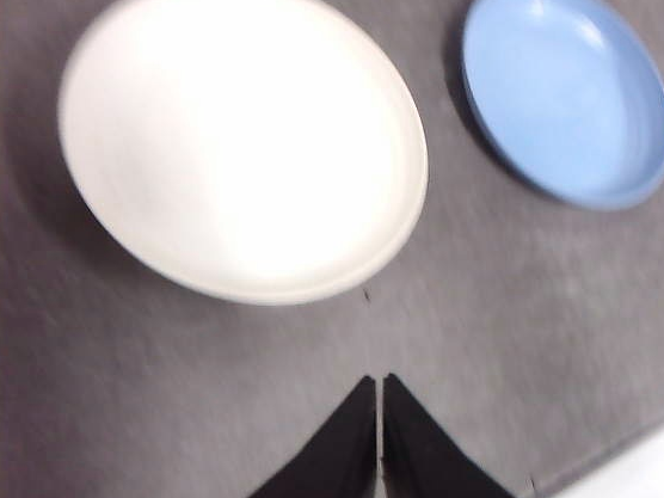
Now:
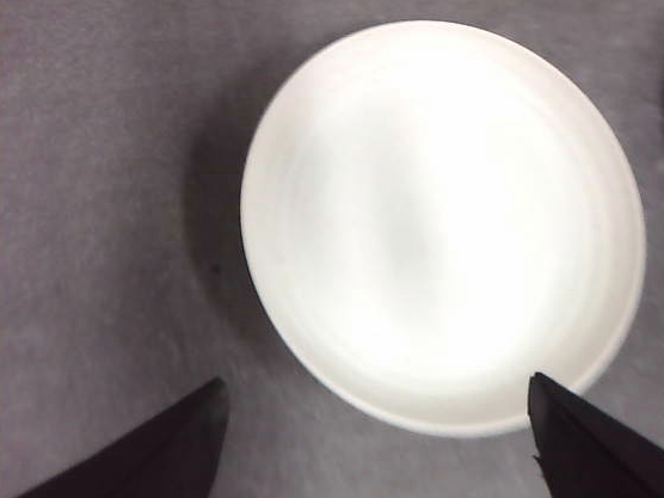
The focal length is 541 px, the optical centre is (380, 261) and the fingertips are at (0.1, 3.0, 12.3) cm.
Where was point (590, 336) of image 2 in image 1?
[390, 224]
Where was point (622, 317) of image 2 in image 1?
[413, 208]
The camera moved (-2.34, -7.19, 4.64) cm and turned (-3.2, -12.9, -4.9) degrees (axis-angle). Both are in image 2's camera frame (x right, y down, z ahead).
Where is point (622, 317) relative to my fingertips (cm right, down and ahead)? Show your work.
Same point in image 1: (413, 208)
Lens distortion: small
Without the rotation = (413, 208) rotated by (3.2, 12.9, 4.9) degrees = (546, 183)
Parallax in y = 183 - 317 = -134 px
Pixels from centre = 183 - 261 = -78 px
Depth = (focal length * move down - pixels from centre * move ahead) / parallax = (541 * (-7.19) - (-78) * 4.64) / (-134) = (-3889.79 - (-361.92)) / (-134) = -3527.87 / (-134) = 26.3 cm
Right of the camera = (x - centre x) * depth / focal length = (622 - 380) * 26.3 / 541 = 11.8 cm
Down from the camera = (y - centre y) * depth / focal length = (317 - 261) * 26.3 / 541 = 2.7 cm
From the fingertips = (right, down, depth) - fingertips = (11.8, 2.7, 26.3) - (0.1, 3.0, 12.3) = (11.7, -0.3, 14.0) cm
Between the fingers? no
